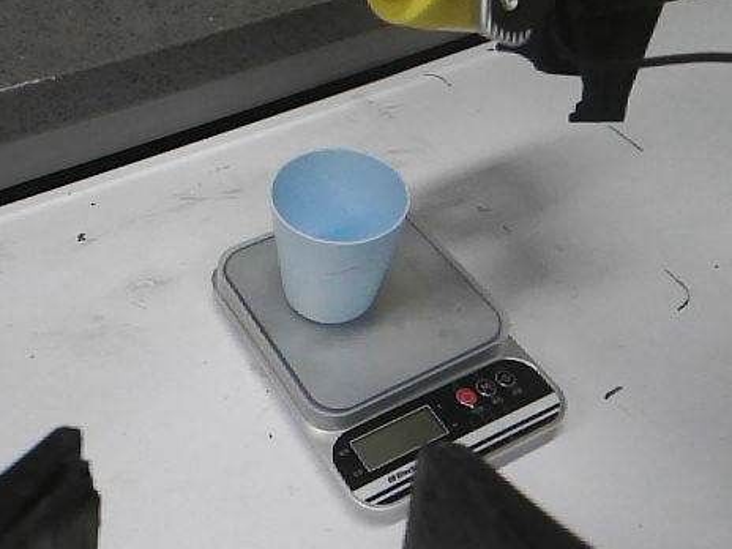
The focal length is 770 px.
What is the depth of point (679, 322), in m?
0.52
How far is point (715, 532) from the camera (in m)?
0.42
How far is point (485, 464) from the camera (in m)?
0.10
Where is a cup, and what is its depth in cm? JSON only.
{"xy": [339, 201], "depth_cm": 45.3}
